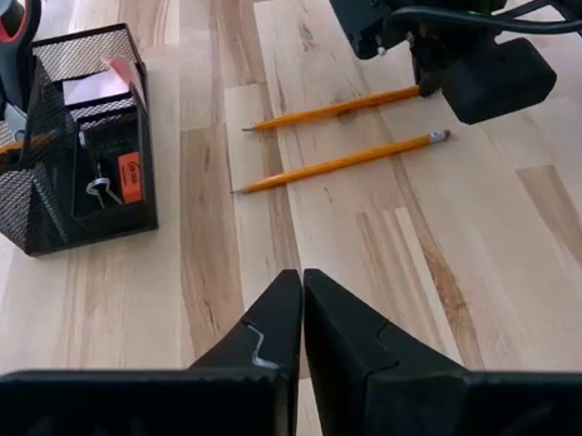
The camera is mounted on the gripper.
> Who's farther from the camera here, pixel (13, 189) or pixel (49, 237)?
Pixel (49, 237).
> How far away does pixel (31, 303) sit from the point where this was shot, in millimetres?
Around 289 millimeters.
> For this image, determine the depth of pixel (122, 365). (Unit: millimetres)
Around 264 millimeters.
